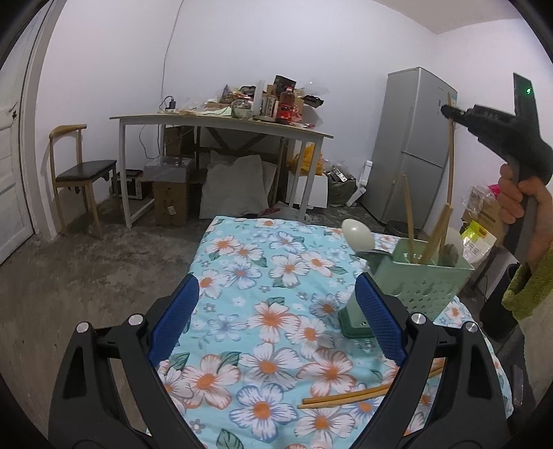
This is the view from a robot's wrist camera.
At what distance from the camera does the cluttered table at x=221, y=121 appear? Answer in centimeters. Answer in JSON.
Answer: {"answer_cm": 90}
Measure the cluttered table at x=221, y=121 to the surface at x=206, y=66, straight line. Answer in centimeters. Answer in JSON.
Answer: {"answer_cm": 158}
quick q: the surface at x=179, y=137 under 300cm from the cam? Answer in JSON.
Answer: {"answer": true}
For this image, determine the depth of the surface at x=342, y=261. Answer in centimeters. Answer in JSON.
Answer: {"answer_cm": 41}
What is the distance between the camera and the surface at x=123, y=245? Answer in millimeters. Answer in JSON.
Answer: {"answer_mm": 1017}
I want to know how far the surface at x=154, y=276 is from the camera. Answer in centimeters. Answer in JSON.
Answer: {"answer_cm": 89}
